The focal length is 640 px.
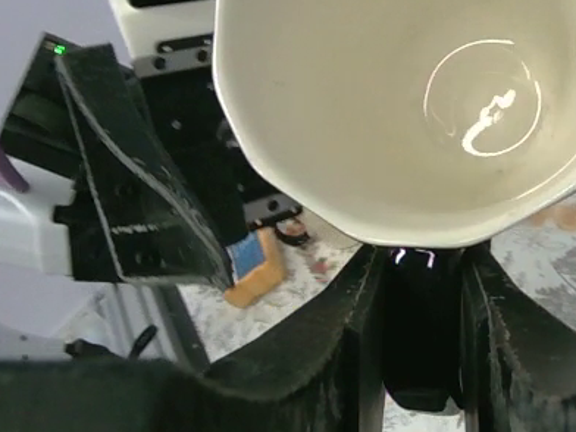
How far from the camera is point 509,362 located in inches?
2.92

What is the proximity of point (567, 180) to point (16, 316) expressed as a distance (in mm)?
924

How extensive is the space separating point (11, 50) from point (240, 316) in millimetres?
400

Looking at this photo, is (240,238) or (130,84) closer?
(130,84)

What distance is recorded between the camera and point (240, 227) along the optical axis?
317 mm

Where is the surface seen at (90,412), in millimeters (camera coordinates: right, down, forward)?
(-10, 10, 36)

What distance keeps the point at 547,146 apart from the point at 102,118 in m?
0.19

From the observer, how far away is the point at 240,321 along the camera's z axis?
0.72m

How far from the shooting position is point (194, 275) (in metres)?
0.26

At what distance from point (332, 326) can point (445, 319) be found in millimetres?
47

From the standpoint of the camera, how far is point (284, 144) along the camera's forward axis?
128mm

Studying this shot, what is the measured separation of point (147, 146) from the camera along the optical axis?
26.8 centimetres

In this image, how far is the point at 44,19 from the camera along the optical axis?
2.557 feet

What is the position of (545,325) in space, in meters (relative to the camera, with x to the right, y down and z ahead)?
(0.036, 0.016, 0.086)

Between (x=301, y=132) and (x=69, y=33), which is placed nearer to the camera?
(x=301, y=132)

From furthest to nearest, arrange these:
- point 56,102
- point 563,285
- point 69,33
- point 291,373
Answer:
1. point 69,33
2. point 563,285
3. point 56,102
4. point 291,373

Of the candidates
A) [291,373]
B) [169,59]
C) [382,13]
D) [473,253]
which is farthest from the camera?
[169,59]

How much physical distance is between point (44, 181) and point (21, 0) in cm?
43.3

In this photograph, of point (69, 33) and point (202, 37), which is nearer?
point (202, 37)

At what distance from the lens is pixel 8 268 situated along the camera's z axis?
0.89 metres

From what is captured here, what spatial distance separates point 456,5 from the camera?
14.6 cm

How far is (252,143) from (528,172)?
5.9 cm

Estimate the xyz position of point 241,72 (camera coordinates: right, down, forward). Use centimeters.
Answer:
(-0.9, -2.8, 12.7)
